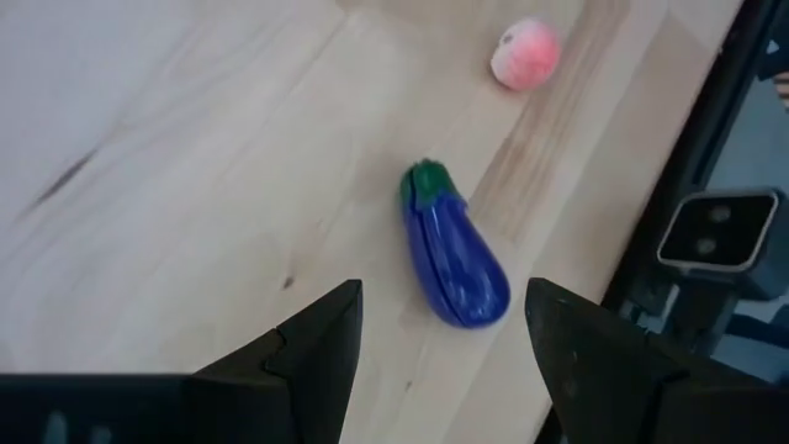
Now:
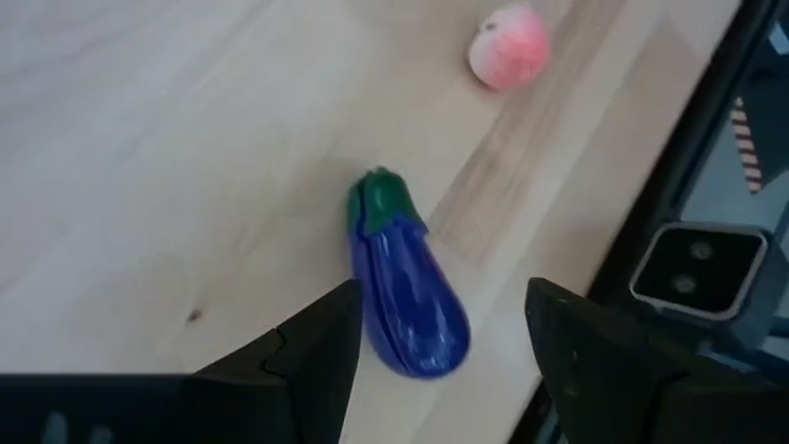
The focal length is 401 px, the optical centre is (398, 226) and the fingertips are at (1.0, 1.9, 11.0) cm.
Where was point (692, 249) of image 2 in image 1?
[711, 214]
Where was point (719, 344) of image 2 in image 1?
[744, 293]
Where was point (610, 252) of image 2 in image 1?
[639, 222]
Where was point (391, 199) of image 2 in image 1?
[435, 181]
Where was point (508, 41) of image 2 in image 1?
[522, 49]
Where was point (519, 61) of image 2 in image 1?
[533, 64]
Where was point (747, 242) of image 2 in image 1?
[761, 201]
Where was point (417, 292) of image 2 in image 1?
[463, 256]
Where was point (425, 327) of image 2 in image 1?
[472, 285]
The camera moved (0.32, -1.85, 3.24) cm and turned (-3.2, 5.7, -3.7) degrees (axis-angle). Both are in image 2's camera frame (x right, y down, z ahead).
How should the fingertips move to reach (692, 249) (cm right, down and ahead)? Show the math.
In image 1: (711, 214)
Lens distortion: small
Corrected for the turn = (711, 214) rotated by (3.2, -5.7, 3.7) degrees = (653, 211)
Shift in x = 653 - 692 = -39 px
Pixels from centre = 653 - 398 = 255 px
Depth = (focal length · move right - pixels from centre · move ahead) / shift = (401 · 0.32 - 255 · 3.24) / (-39) = (128.32 - 826.2) / (-39) = -697.88 / (-39) = 17.9 cm
Right of the camera ≈ 13.3 cm
Down from the camera ≈ 1.1 cm
Offset = (right, down, depth) - fingertips = (13.3, 1.1, 17.9) - (1.0, 1.9, 11.0) = (12.3, -0.8, 6.9) cm
Between the fingers? no
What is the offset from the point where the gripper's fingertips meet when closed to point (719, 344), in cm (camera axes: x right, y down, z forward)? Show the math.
In image 1: (744, 293)
Lens distortion: small
Corrected for the turn = (744, 293) rotated by (3.2, -5.7, 3.7) degrees = (673, 285)
Shift in y = 285 - 344 = -59 px
Pixels from centre = 285 - 226 = 59 px
Depth = (focal length · move down - pixels from centre · move ahead) / shift = (401 · (-1.85) - 59 · 3.24) / (-59) = (-741.85 - 191.16) / (-59) = -933.01 / (-59) = 15.8 cm
Right of the camera ≈ 12.8 cm
Down from the camera ≈ 4.7 cm
Offset = (right, down, depth) - fingertips = (12.8, 4.7, 15.8) - (1.0, 1.9, 11.0) = (11.8, 2.8, 4.8) cm
Between the fingers? no
